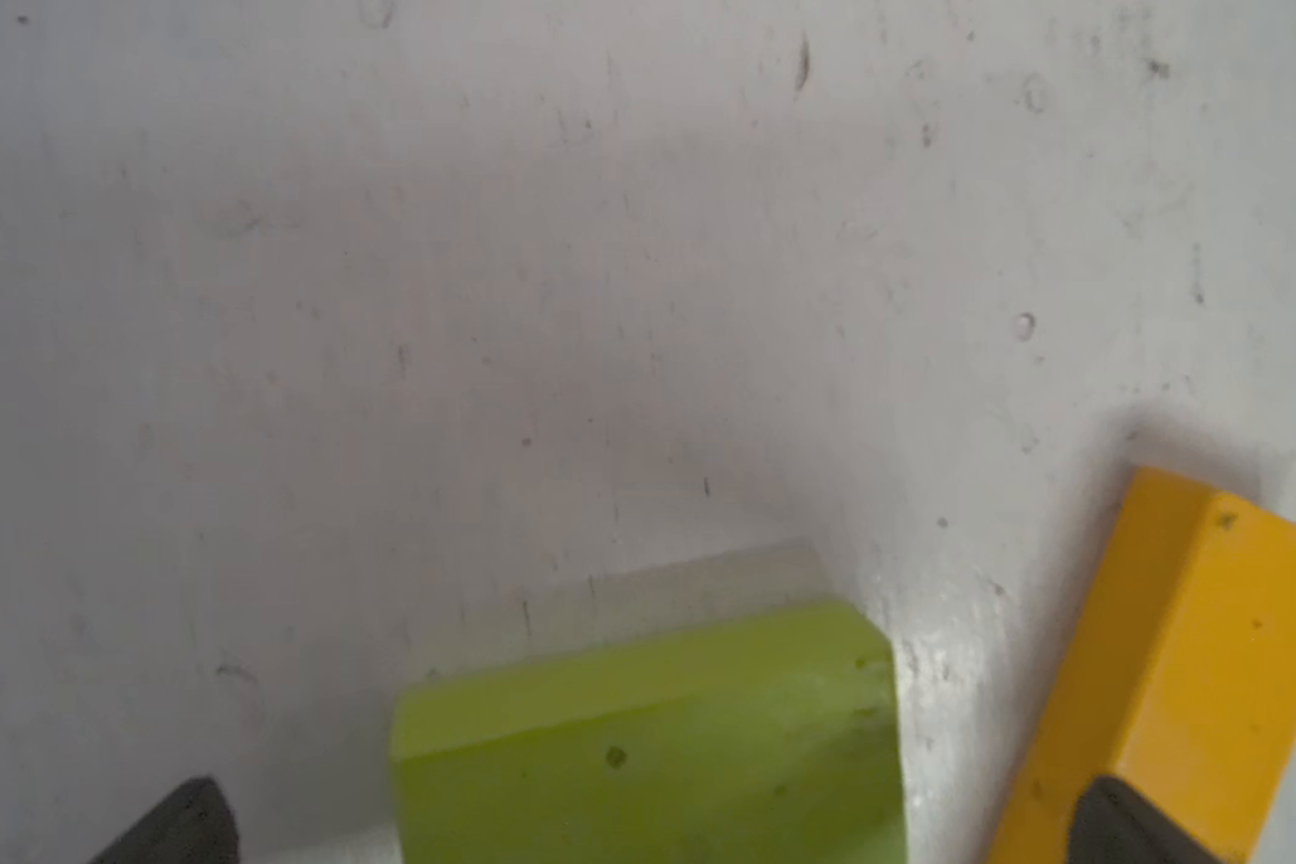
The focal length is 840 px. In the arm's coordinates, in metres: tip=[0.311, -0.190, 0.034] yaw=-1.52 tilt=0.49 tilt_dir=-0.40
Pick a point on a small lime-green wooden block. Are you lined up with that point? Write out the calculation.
Small lime-green wooden block: at (641, 772)
Going straight down, the gripper lands at: (604, 784)
Offset right in the image ≈ 0.005 m
Offset up in the image ≈ 0.001 m
Image right, in the arm's axes = (cos(yaw), sin(yaw)) = (cos(-1.52), sin(-1.52)) = (0.051, -0.999)
Image up, in the arm's axes = (-sin(yaw), cos(yaw)) = (0.999, 0.051)
Move = offset right × image right + offset up × image up = 0.005 × (0.051, -0.999) + 0.001 × (0.999, 0.051) = (0.001, -0.005) m
Target = tip + move = (0.311, -0.190) + (0.001, -0.005) = (0.312, -0.195) m
Length of the move = √(0.001² + (-0.005)²) = 0.005 m
Lined up (within 0.02 m)? 0.005 < 0.02, so yes
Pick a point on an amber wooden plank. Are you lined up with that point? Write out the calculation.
Amber wooden plank: at (1192, 690)
Going straight down, the gripper lands at: (604, 784)
Offset right in the image ≈ 0.082 m
Offset up in the image ≈ 0.002 m
Image right, in the arm's axes = (cos(yaw), sin(yaw)) = (cos(-1.52), sin(-1.52)) = (0.051, -0.999)
Image up, in the arm's axes = (-sin(yaw), cos(yaw)) = (0.999, 0.051)
Move = offset right × image right + offset up × image up = 0.082 × (0.051, -0.999) + 0.002 × (0.999, 0.051) = (0.006, -0.082) m
Target = tip + move = (0.311, -0.190) + (0.006, -0.082) = (0.317, -0.272) m
Length of the move = √(0.006² + (-0.082)²) = 0.082 m
Lined up (within 0.02 m)? 0.082 ≥ 0.02, so no
